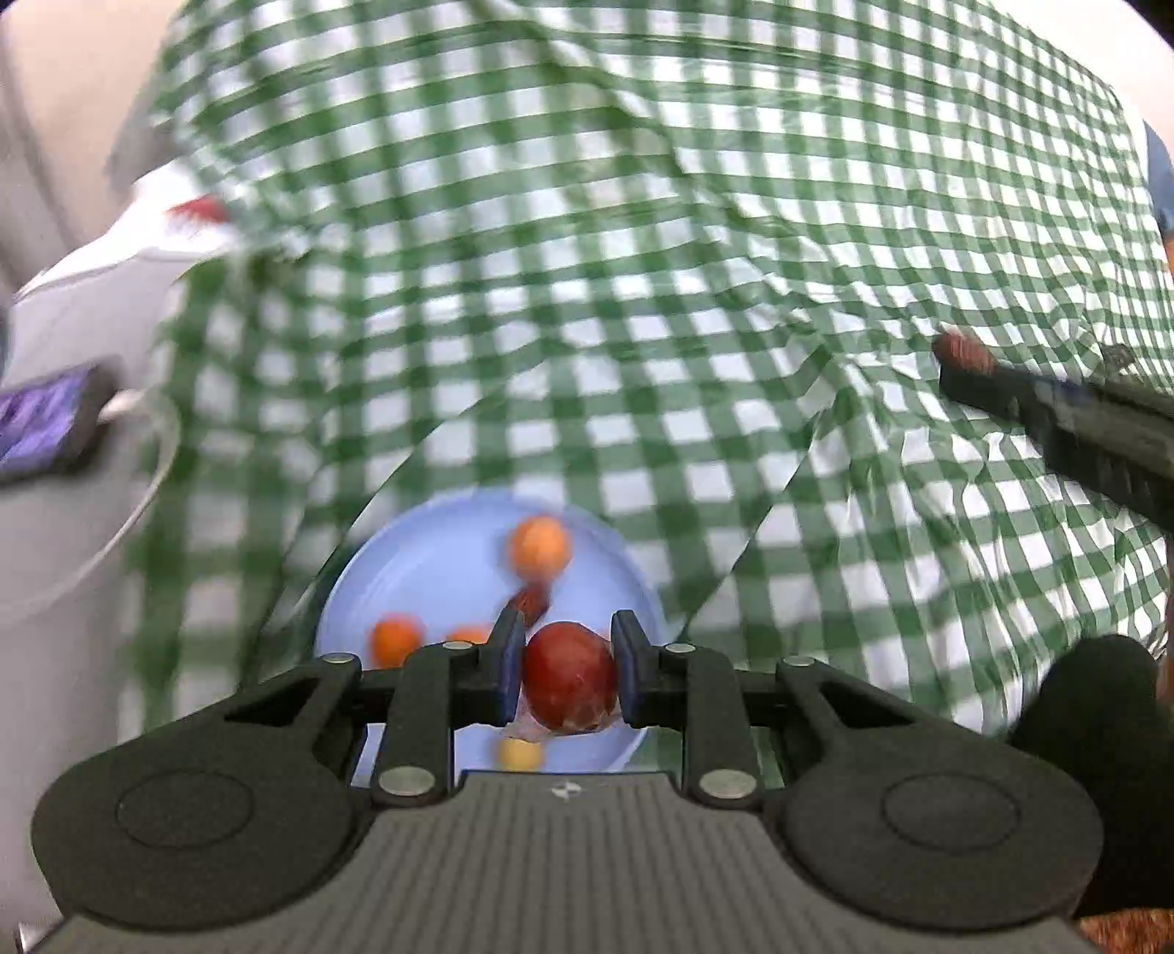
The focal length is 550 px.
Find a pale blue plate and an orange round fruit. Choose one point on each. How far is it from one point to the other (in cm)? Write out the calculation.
Pale blue plate: pixel (438, 564), depth ≈ 33.4 cm
Orange round fruit: pixel (540, 548), depth ≈ 31.7 cm
Offset in the image plane ≈ 6.7 cm
Depth offset = 33.4 − 31.7 = 1.7 cm
Total distance = √(offset in the image plane² + depth offset²) = √(6.7² + 1.7²) = 6.9 cm
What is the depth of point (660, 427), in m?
0.415
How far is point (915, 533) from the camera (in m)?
0.352
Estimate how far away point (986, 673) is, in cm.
28.6
